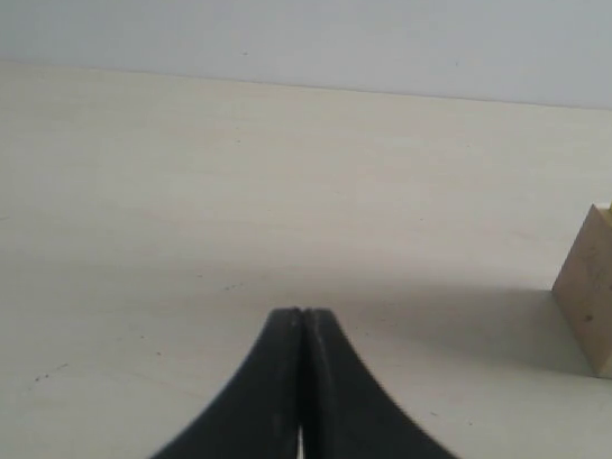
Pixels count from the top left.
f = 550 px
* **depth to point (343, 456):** 68 mm
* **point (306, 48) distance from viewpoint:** 637 mm
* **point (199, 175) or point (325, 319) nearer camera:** Point (325, 319)
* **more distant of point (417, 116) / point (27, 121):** Point (417, 116)
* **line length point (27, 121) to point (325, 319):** 513 mm
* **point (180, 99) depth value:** 602 mm
